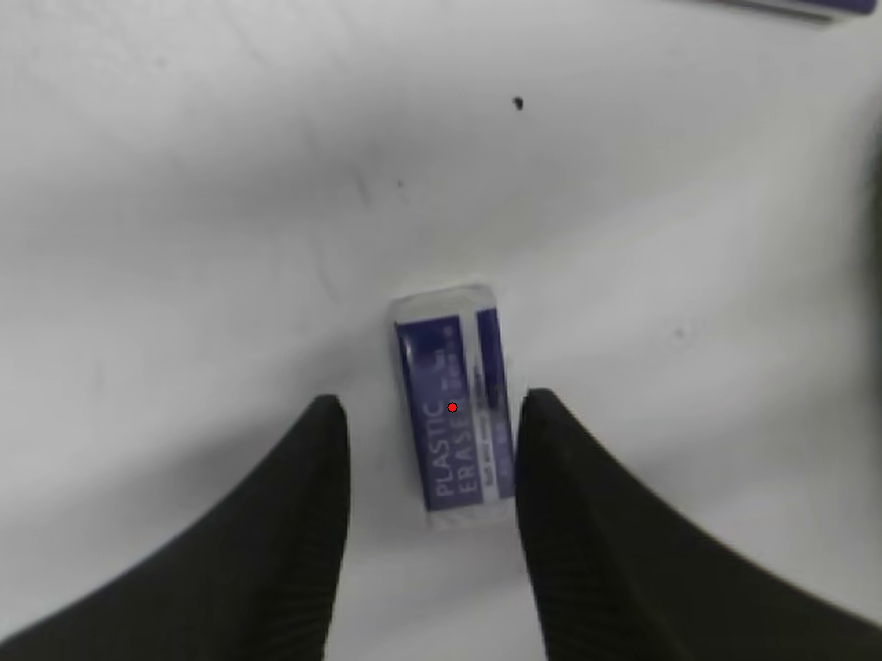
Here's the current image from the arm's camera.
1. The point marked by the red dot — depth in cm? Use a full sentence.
The distance between the lens and the point marked by the red dot is 12.9 cm.
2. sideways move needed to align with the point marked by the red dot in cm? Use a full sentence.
With respect to the gripper tips, the lateral displacement of the point marked by the red dot is 0.3 cm to the right.
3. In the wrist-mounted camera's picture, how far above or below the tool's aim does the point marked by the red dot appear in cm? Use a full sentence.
Relative to where the jaws point in the wrist view, the point marked by the red dot is 0.2 cm up.
